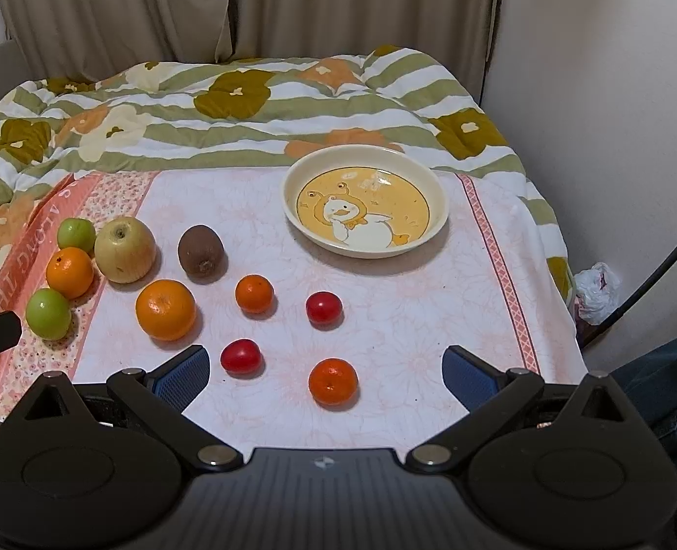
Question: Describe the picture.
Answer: A black two-fingered gripper faces a cloth-covered bed with assorted fruit and a shallow dish decorated with a cartoon duck.

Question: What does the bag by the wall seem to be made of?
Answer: Thin white plastic

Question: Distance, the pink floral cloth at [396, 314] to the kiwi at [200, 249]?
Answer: 20.6cm.

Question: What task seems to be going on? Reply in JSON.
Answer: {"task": "picking up fruit, perhaps to put it in the dish"}

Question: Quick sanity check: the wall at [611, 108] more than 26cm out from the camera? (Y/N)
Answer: Y.

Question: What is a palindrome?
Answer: A palindrome is a word or phrase that reads the same forwards and backwards.

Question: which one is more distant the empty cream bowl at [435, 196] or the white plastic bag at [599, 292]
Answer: The white plastic bag.

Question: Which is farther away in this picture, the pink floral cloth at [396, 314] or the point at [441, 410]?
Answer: The pink floral cloth at [396, 314].

